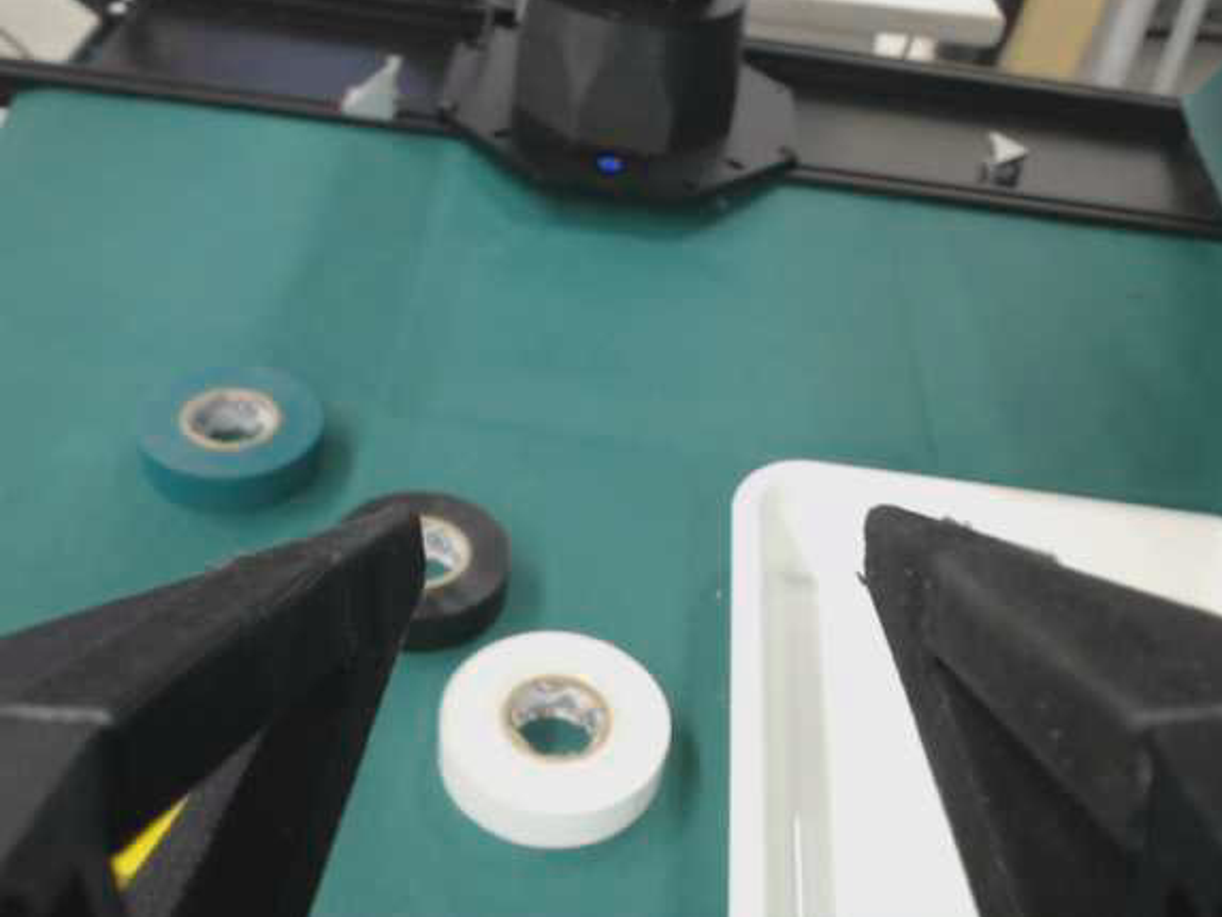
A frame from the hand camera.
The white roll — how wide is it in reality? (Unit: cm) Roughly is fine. I'd put it at 8 cm.
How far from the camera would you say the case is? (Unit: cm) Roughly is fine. Estimated at 48 cm.
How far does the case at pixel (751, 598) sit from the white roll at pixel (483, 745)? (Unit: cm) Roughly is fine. Close to 11 cm.
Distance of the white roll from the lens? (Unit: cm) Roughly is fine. 44 cm, roughly.
